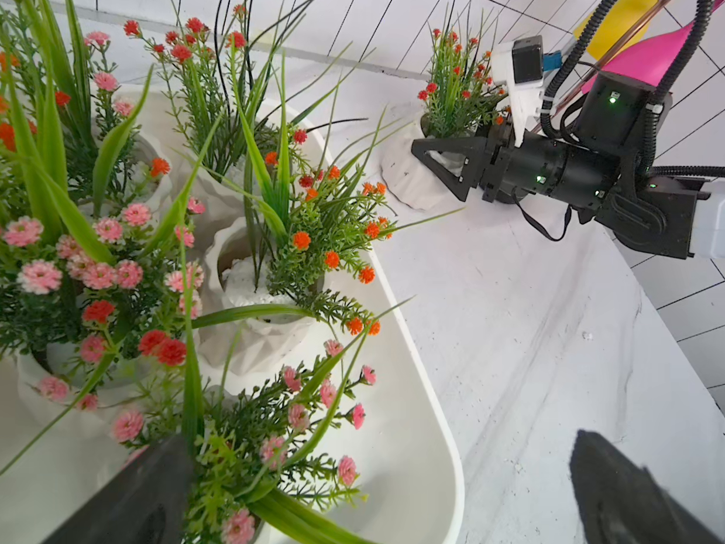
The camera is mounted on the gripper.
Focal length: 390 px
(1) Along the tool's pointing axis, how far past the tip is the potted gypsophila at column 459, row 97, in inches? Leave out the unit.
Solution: 14.1
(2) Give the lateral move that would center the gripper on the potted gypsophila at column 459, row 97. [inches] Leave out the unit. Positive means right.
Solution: 3.7
